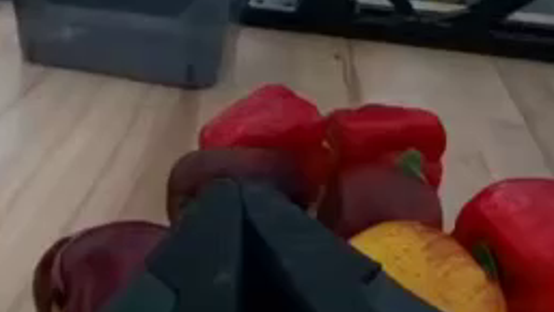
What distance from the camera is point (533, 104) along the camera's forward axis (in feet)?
2.061

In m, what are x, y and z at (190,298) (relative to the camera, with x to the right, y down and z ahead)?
(-0.009, 0.014, 0.069)

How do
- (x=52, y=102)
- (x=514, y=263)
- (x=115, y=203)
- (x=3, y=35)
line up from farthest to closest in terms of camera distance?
(x=3, y=35) → (x=52, y=102) → (x=115, y=203) → (x=514, y=263)

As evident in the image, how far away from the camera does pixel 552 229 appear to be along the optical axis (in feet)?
1.041

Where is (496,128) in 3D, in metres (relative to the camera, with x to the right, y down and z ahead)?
(0.169, -0.023, 0.573)

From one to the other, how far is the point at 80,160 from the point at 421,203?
0.222 metres

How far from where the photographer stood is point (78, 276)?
26.3 cm

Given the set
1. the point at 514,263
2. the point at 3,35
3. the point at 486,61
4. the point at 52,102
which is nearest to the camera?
the point at 514,263

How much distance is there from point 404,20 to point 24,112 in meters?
0.404

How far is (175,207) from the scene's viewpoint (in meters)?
0.355

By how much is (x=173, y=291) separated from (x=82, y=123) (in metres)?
0.442

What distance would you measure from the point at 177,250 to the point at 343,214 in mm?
267

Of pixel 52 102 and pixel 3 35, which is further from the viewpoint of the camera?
pixel 3 35

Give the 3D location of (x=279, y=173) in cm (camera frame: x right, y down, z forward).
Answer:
(0.0, 0.8, 35.5)

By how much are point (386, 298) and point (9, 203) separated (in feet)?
1.186

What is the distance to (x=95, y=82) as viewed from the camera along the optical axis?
55.4 cm

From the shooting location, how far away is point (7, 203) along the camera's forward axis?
15.44 inches

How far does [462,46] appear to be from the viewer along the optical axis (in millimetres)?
730

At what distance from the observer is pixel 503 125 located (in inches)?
22.77

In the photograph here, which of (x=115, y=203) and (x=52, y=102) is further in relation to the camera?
(x=52, y=102)

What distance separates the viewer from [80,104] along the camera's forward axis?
519 mm

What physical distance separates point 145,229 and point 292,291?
0.220m

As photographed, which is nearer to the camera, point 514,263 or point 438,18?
point 514,263
